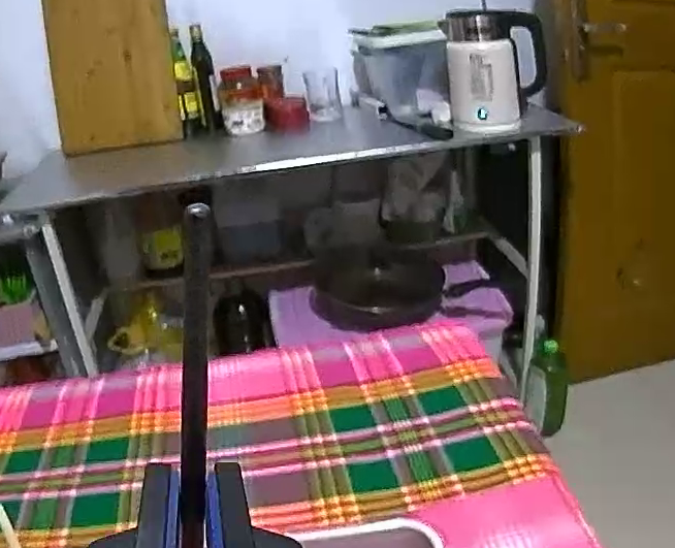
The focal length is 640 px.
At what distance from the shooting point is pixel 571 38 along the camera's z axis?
1267 millimetres

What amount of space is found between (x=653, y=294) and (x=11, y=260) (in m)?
1.60

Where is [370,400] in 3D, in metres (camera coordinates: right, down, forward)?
(0.030, 0.108, 0.542)

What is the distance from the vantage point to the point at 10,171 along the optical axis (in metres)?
1.51

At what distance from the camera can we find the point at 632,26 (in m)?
1.28

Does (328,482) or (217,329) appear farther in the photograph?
(217,329)

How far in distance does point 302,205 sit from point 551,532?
1287mm

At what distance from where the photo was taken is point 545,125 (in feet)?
4.06

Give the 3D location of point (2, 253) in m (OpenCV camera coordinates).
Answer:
(-0.696, -0.053, 1.203)

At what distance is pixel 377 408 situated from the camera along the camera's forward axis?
1.743 ft

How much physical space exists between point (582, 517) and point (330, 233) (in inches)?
48.82

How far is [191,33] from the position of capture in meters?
1.45

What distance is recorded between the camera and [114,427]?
524 millimetres

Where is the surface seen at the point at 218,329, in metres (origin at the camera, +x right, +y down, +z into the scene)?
(-0.322, 0.151, 1.697)

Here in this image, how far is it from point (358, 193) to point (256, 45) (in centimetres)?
45.1

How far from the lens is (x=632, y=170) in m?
1.42

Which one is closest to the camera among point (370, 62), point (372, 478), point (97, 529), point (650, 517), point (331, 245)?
point (97, 529)

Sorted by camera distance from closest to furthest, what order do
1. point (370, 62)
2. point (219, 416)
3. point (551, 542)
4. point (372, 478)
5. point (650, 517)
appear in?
point (551, 542), point (372, 478), point (219, 416), point (650, 517), point (370, 62)

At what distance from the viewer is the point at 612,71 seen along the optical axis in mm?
1314

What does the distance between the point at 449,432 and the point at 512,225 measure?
1.14 metres

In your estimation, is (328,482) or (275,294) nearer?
(328,482)

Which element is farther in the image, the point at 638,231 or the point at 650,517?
the point at 638,231

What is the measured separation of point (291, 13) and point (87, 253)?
2.561 ft
